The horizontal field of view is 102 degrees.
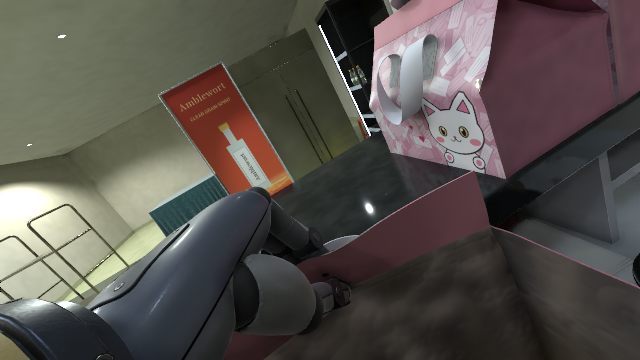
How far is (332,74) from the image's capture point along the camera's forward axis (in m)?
6.436

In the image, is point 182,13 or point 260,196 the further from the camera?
point 182,13

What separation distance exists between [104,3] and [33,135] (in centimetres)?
418.3

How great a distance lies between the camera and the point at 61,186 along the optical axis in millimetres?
6863

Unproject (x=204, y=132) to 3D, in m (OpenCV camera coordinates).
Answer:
(-1.568, -0.645, 3.536)

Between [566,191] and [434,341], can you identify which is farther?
[566,191]

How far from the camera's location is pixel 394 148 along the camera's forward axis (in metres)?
0.481

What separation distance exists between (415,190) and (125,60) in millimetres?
5445

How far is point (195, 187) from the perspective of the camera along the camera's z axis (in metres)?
4.502

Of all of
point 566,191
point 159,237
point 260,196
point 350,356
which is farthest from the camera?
point 159,237

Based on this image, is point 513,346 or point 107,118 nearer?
point 513,346

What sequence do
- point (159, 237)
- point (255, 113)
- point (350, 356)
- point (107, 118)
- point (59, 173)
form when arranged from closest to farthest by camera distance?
point (350, 356) → point (255, 113) → point (159, 237) → point (107, 118) → point (59, 173)

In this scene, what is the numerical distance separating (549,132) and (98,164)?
10.322 m

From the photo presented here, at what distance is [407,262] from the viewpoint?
0.183m

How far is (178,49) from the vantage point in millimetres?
4924

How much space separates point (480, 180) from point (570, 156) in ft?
0.307

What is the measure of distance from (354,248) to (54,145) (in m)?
9.062

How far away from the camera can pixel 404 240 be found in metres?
0.173

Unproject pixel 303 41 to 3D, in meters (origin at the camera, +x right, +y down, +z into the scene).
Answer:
(-0.229, -1.925, 3.620)

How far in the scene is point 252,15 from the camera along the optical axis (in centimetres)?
528.3

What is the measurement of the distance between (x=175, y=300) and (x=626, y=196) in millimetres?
691

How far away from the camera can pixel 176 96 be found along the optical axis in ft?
11.041

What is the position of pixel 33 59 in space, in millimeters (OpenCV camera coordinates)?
(-3324, -1398, 3021)
